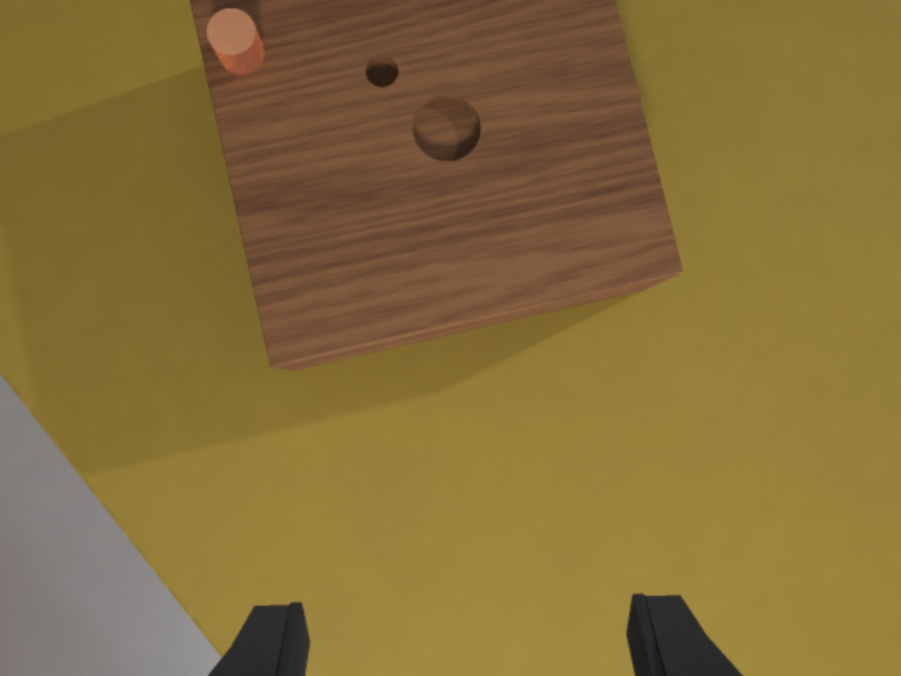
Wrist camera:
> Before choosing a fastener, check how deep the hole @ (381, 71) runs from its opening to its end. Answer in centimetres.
0.6 centimeters
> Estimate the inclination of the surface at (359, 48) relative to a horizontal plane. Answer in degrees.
0 degrees
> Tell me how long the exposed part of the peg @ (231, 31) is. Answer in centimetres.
1.7 centimeters
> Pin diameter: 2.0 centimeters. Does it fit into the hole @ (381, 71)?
No
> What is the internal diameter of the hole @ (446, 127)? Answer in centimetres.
2.4 centimeters
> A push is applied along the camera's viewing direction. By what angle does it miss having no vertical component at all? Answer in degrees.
85 degrees
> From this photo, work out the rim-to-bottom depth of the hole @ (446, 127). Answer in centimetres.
0.5 centimeters
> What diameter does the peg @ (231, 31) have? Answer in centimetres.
1.6 centimeters
